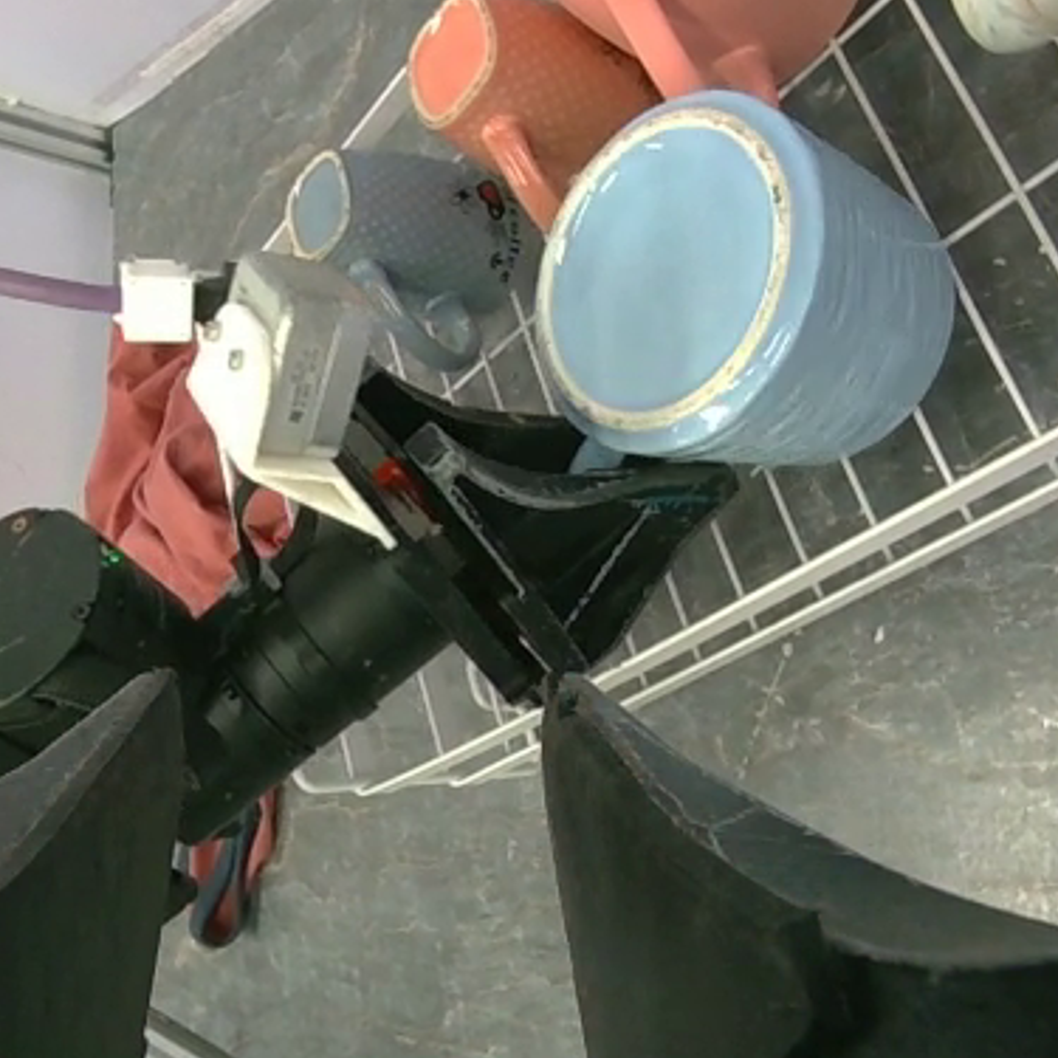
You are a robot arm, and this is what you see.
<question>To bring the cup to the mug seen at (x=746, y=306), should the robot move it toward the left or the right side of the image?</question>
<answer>right</answer>
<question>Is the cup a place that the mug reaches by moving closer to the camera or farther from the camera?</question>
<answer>farther</answer>
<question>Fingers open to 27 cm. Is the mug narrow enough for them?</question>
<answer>yes</answer>
